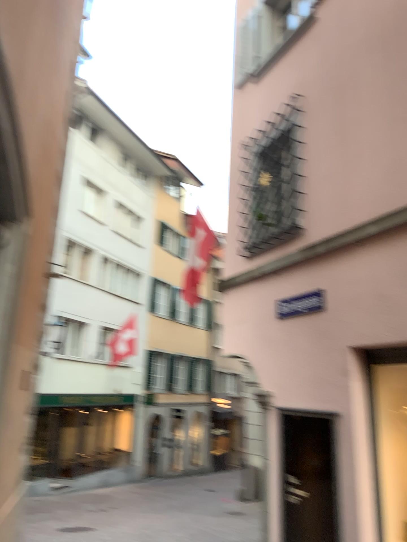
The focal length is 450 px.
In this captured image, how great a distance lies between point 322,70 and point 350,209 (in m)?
1.78

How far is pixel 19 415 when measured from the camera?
327 centimetres

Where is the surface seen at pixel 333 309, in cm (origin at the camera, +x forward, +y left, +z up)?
(422, -120, -37)

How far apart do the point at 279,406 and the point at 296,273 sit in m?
1.40

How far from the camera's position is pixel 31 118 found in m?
2.57

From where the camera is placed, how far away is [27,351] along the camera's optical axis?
10.8 ft

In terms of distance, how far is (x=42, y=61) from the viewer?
8.89 ft

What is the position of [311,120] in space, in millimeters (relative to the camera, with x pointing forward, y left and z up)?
(4938, -1168, 1623)

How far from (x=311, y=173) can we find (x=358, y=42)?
1.31m

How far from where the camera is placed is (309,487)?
4.14m

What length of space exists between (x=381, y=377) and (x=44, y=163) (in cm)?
321

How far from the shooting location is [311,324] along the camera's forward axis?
4473mm

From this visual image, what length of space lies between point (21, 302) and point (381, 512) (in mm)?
3357

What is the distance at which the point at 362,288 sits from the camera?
393 cm

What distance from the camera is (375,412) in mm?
3975

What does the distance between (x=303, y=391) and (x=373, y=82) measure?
2.98 metres

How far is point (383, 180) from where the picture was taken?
385 centimetres

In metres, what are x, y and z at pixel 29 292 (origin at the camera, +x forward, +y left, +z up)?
(3.11, 1.20, -0.16)
